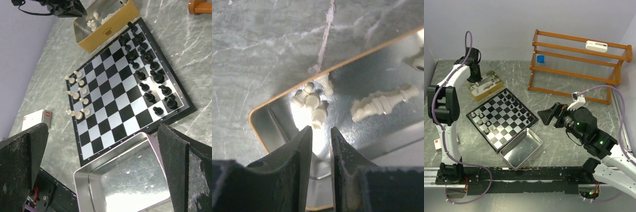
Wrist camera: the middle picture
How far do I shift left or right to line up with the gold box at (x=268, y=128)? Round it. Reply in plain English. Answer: The lateral shift required before the jaws line up with the gold box at (x=268, y=128) is 5cm left.
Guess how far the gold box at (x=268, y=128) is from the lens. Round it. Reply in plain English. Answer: Along the camera's viewing axis, the gold box at (x=268, y=128) is 19cm out.
